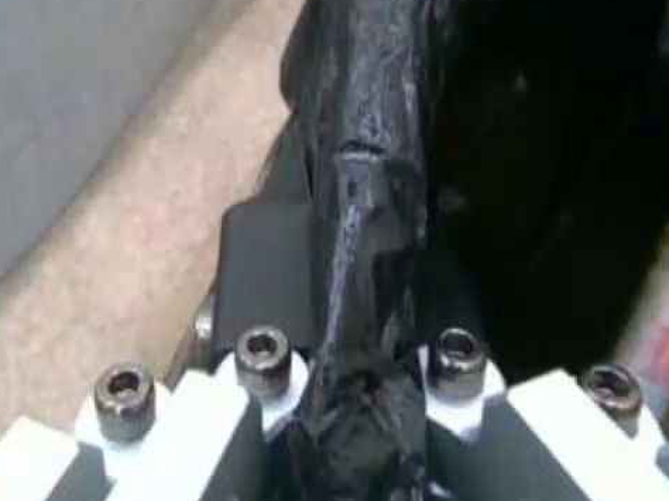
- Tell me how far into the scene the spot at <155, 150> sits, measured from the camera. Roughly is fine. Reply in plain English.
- The spot at <155, 150> lies at roughly 63 cm from the camera.
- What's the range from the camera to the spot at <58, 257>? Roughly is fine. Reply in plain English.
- Looking through the camera, the spot at <58, 257> is about 54 cm away.
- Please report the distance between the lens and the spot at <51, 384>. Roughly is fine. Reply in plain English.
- The spot at <51, 384> is at a depth of 48 cm.
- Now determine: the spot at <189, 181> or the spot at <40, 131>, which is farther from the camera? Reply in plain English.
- Comparing the spot at <40, 131> and the spot at <189, 181>, the more distant object is the spot at <189, 181>.
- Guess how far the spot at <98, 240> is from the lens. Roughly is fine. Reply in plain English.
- The spot at <98, 240> appears at a camera distance of 56 cm.
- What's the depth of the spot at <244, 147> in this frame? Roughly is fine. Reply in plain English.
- From the viewpoint of this photo, the spot at <244, 147> is 64 cm away.
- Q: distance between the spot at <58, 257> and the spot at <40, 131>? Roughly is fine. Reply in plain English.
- Measured in 3D, the distance from the spot at <58, 257> to the spot at <40, 131> is 8 cm.
